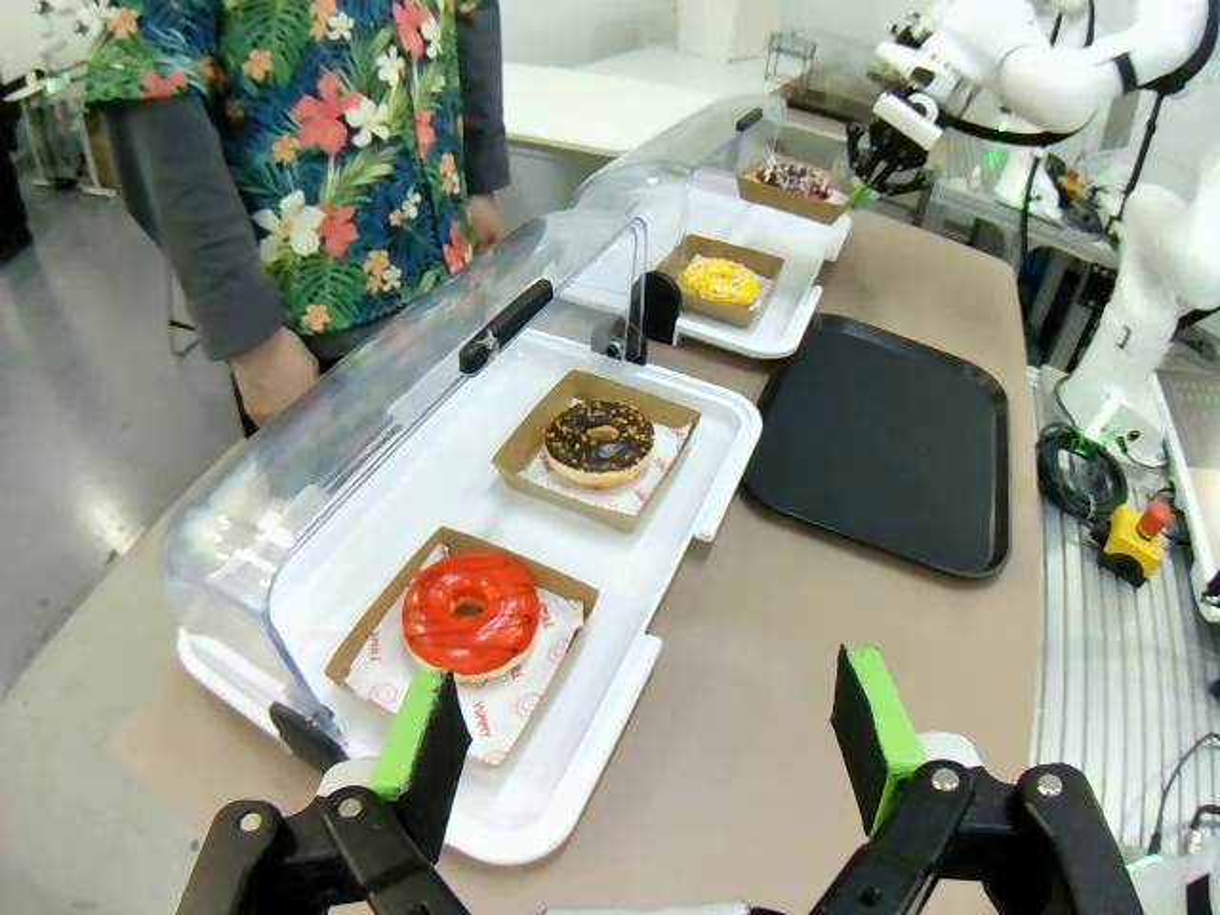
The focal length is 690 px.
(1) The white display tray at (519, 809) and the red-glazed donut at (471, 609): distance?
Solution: 5.5 inches
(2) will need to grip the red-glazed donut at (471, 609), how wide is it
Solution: 3.6 inches
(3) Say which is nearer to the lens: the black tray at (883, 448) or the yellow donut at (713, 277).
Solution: the black tray
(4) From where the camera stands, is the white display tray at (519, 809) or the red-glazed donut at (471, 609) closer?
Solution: the white display tray
